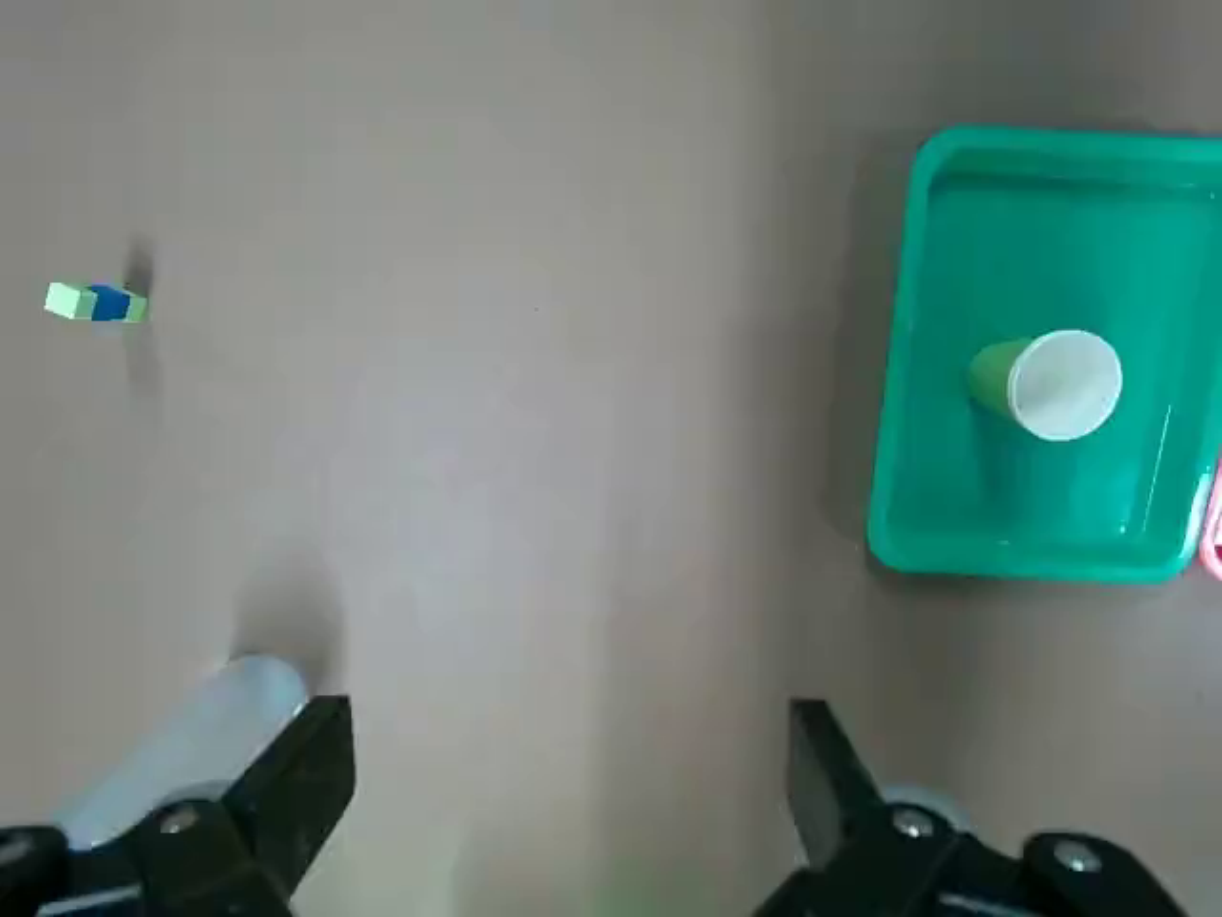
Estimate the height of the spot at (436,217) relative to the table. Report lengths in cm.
0.0 centimetres.

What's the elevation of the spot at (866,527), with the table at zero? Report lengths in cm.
2.4 centimetres.

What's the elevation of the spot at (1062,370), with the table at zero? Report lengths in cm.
9.2 centimetres.

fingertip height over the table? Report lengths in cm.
45.1 centimetres.

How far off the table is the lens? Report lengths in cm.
59.4 centimetres.

